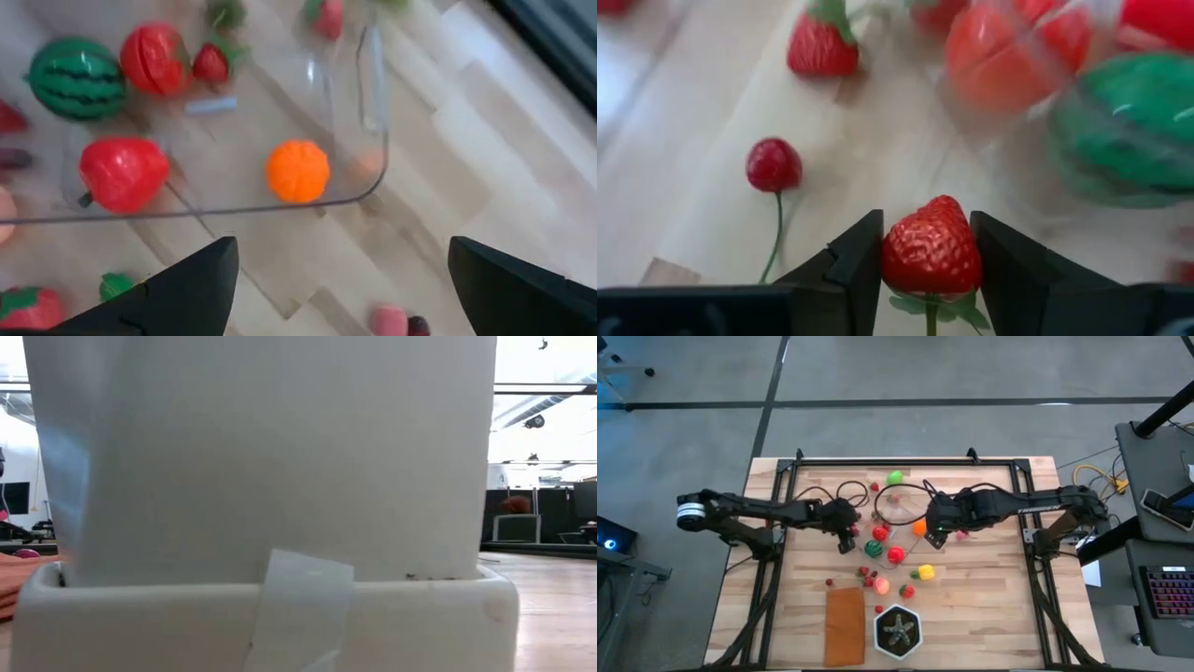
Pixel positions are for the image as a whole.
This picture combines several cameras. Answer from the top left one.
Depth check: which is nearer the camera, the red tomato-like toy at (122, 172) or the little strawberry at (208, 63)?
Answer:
the red tomato-like toy
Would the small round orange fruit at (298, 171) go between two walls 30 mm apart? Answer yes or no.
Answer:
no
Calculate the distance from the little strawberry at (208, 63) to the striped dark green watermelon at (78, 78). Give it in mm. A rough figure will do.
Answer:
93 mm
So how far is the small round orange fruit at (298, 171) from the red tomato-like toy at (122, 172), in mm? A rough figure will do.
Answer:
123 mm
